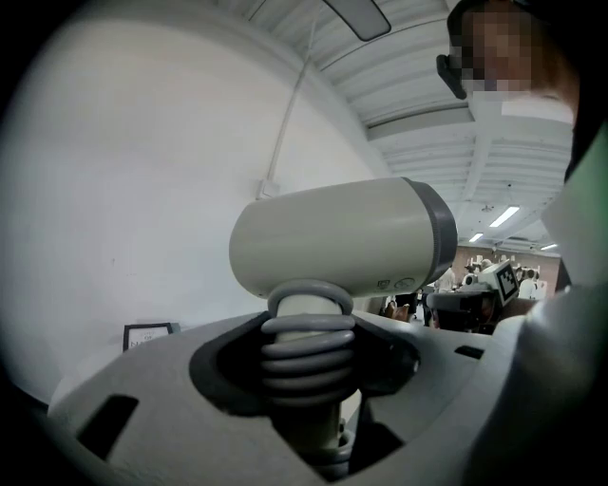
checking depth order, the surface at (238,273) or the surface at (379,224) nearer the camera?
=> surface at (379,224)
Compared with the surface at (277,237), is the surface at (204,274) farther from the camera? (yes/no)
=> yes
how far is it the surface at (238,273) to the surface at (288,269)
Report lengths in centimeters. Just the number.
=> 4.0
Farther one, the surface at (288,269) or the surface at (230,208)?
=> surface at (230,208)
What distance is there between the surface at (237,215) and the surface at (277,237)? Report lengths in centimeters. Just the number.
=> 52.7
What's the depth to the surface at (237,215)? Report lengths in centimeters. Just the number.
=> 53.6
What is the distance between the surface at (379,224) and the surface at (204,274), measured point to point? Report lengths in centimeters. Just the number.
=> 58.0
